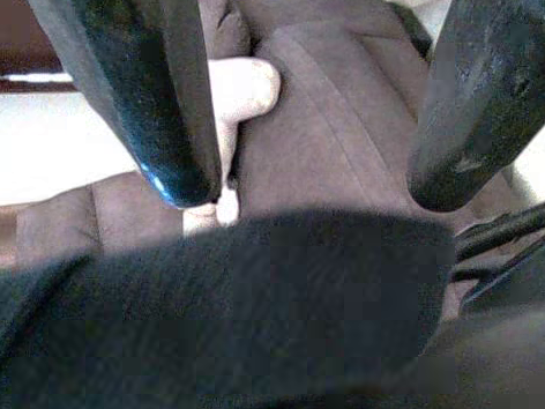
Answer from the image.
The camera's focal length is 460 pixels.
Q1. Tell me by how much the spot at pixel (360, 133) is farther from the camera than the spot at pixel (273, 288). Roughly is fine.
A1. 58 cm.

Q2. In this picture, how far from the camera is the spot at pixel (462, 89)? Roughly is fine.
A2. 7 cm.

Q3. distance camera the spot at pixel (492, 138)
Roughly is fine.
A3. 7 cm.

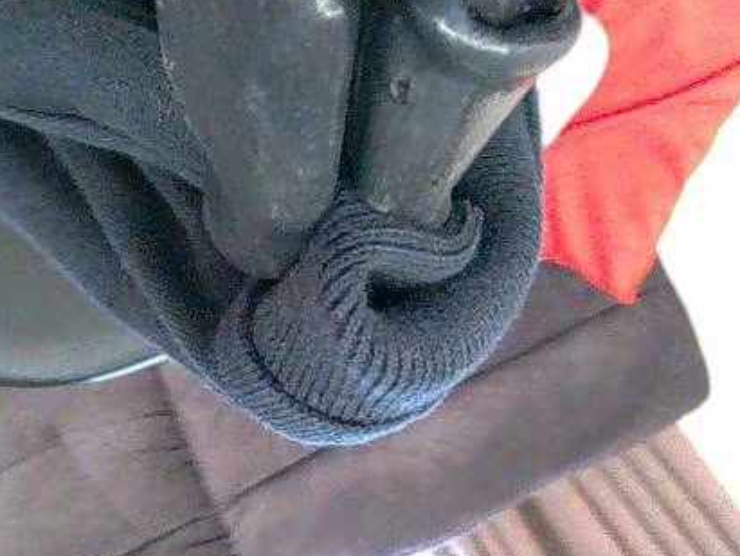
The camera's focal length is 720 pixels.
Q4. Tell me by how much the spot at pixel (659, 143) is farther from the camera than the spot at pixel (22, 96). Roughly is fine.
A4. 74 cm.

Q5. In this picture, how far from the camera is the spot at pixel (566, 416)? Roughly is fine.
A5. 106 cm.

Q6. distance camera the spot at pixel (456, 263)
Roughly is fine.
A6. 8 cm.

